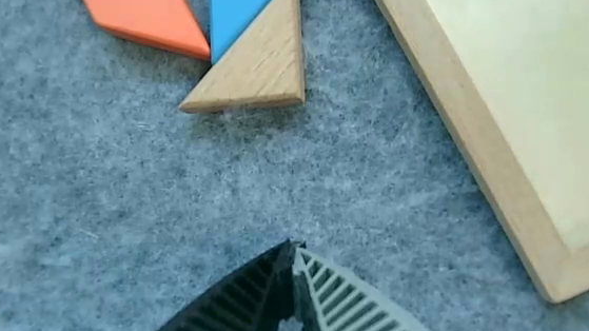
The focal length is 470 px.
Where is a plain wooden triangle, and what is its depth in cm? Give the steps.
Location: (260, 71)
Edge pixels: (236, 41), (303, 100)
Size in the image = √((303 − 236)² + (100 − 41)²) = 89 px
True size ≈ 2.4 cm
Depth = focal length × true size ÷ size in the image = 470 × 2.4 ÷ 89 = 12.7 cm
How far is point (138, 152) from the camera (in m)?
0.14
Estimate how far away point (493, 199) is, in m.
0.12
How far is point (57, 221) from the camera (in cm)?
14.1
